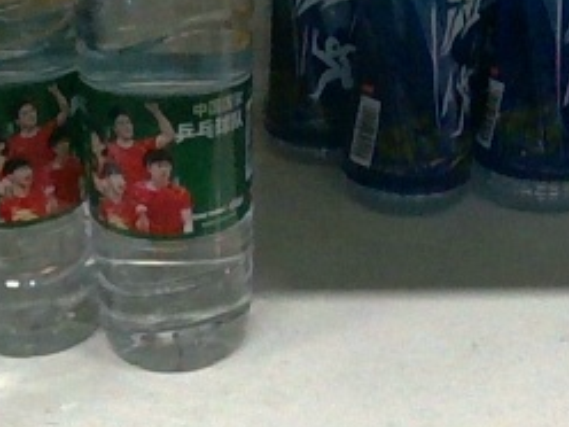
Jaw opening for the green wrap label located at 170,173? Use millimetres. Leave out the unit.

57

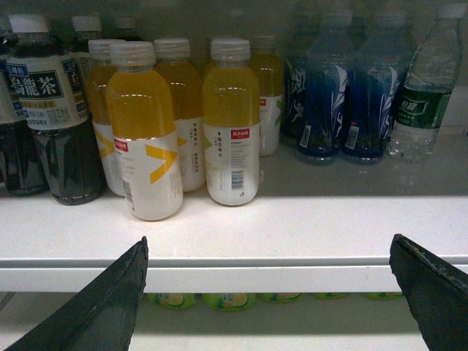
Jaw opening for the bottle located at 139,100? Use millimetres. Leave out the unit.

59

